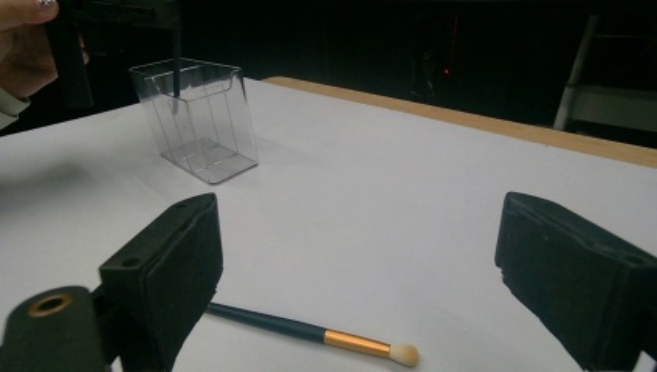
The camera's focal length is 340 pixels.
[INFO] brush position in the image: <310, 330>
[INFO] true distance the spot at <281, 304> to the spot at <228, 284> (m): 0.042
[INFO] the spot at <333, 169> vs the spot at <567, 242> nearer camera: spot at <567, 242>
